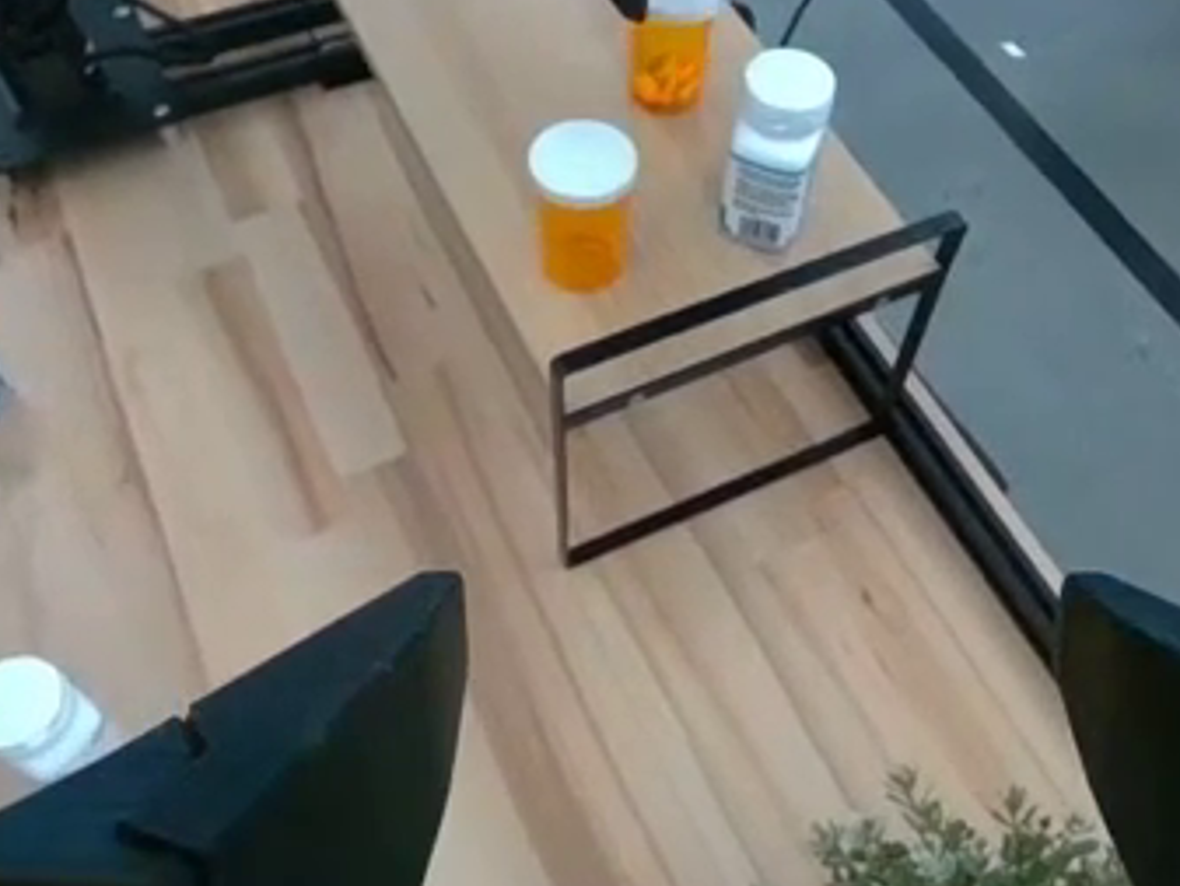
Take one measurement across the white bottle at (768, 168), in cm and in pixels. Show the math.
Real size ≈ 8.7 cm
Edge pixels: (750, 242), (798, 52)
Size in pixels = sqrt((798 - 750)^2 + (242 - 52)^2) = 196 px
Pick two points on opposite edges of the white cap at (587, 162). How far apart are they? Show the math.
Real size ≈ 4.4 cm
Edge pixels: (530, 162), (635, 162)
Size in pixels = 635 - 530 = 105 px
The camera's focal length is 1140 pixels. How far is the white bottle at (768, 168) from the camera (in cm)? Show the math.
Distance from the camera = focal length * real size / size in pixels = 1140 * 8.7 / 196 = 50.6 cm
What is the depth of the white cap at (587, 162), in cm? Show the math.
Distance from the camera = focal length * real size / size in pixels = 1140 * 4.4 / 105 = 47.8 cm
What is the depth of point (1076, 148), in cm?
203.8
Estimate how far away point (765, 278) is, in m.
0.487
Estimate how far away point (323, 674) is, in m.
0.082
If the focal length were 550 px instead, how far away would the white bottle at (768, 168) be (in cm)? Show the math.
Distance from the camera = focal length * real size / size in pixels = 550 * 8.7 / 196 = 24.4 cm
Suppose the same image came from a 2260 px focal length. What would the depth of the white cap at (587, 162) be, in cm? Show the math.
Distance from the camera = focal length * real size / size in pixels = 2260 * 4.4 / 105 = 94.7 cm
